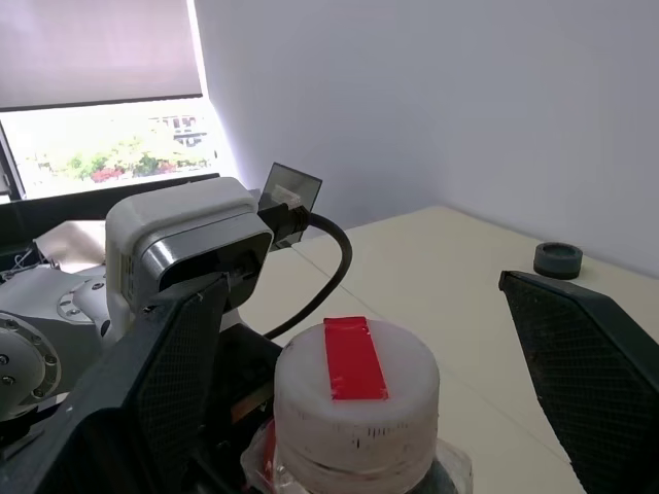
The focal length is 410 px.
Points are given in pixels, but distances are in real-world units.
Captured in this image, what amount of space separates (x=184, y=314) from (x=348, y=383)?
3.5 centimetres

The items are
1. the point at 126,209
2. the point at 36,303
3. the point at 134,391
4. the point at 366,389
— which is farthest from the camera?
the point at 36,303

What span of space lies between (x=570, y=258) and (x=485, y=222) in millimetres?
216

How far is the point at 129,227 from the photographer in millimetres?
113

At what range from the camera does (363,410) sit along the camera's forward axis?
76mm

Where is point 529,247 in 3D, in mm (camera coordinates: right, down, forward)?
(346, 0, 676)

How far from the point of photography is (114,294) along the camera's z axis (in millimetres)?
133

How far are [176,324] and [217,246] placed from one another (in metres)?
0.048

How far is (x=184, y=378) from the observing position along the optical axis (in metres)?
0.073

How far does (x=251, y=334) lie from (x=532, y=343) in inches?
4.39

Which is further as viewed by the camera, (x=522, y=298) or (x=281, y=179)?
(x=281, y=179)

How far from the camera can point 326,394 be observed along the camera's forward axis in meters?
0.080

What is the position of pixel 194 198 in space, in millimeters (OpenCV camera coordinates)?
(-40, -15, 124)

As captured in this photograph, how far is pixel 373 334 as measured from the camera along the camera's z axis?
9.7cm

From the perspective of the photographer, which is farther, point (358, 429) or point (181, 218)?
point (181, 218)

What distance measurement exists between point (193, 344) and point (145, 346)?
0.042ft

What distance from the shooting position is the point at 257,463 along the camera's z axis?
112 millimetres

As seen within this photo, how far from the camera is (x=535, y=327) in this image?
0.282ft

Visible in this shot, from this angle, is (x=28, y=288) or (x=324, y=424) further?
(x=28, y=288)

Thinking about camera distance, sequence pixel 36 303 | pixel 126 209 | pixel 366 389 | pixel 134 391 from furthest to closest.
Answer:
pixel 36 303 > pixel 126 209 > pixel 366 389 > pixel 134 391

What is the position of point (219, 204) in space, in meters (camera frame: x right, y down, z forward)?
(-0.033, -0.013, 0.125)

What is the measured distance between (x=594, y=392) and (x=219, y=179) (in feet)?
0.379

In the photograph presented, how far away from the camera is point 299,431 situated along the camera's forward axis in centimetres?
8.0
